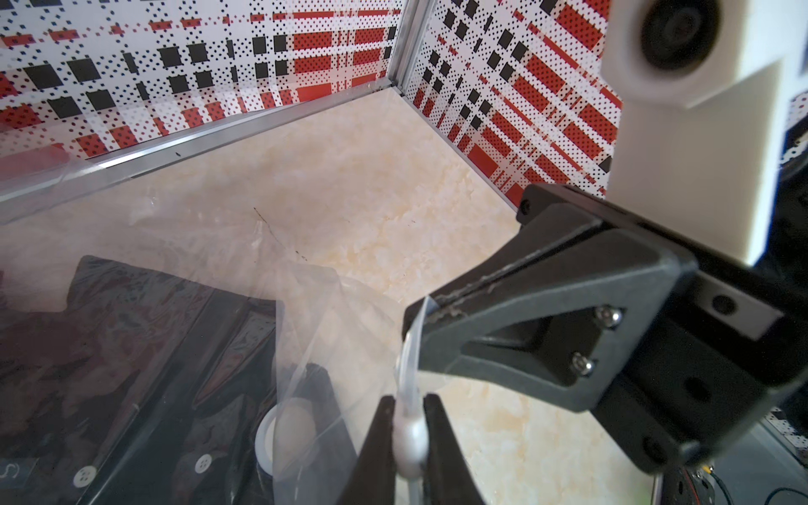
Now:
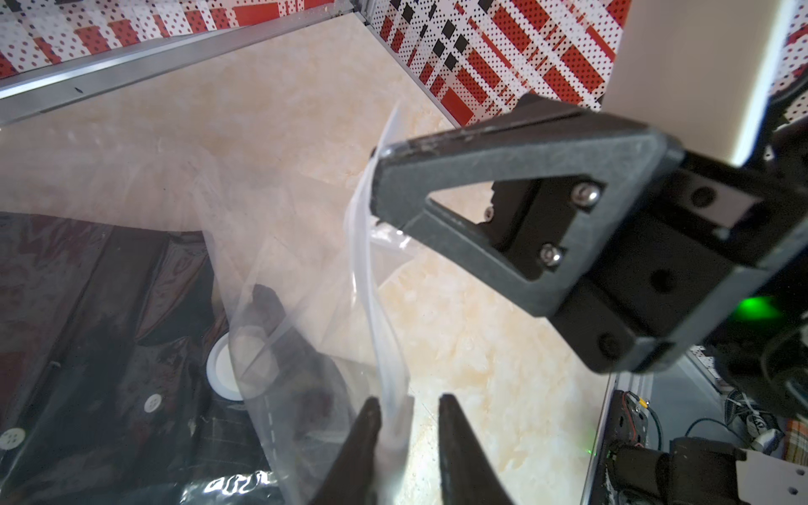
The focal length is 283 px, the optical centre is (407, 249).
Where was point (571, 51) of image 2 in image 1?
[587, 109]
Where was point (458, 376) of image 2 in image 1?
[491, 418]
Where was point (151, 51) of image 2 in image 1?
[232, 123]
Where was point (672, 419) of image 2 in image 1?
[744, 492]
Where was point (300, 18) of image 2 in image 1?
[348, 94]
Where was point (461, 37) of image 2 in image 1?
[485, 102]
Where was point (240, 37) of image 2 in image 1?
[299, 110]
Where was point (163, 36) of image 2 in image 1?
[242, 112]
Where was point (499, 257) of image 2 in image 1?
moved
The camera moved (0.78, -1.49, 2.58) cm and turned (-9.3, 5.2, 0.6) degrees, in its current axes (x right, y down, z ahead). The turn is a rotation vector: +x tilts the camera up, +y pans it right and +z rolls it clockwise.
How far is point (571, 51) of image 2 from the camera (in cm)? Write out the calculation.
In image 1: (587, 109)
Lens distortion: small, but non-square pixels can throw off triangulation
Depth ≈ 40.6 cm
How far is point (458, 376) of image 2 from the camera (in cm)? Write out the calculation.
In image 1: (491, 418)
Lens distortion: small, but non-square pixels can throw off triangulation
Depth ≈ 34.7 cm
